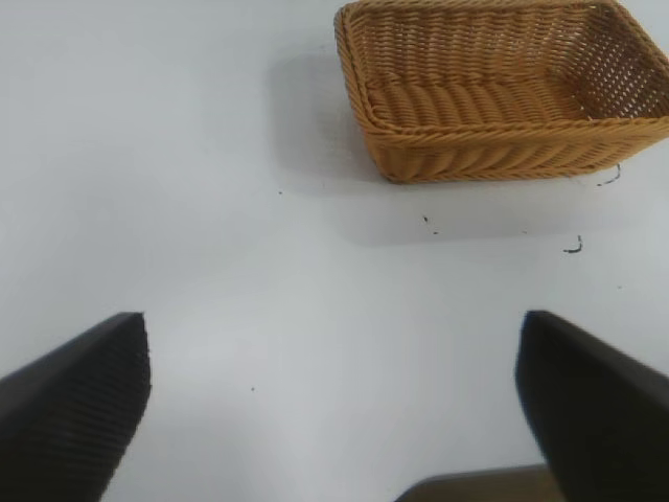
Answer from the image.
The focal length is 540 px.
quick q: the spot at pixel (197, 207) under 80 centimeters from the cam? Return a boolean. true
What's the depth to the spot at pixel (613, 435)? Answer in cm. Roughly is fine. about 9 centimeters
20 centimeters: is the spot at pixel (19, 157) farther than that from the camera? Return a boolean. true
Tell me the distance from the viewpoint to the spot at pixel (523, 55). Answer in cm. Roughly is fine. about 46 centimeters
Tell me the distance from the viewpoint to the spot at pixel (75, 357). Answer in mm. about 96 millimeters
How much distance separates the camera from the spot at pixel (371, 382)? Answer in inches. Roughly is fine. about 12 inches
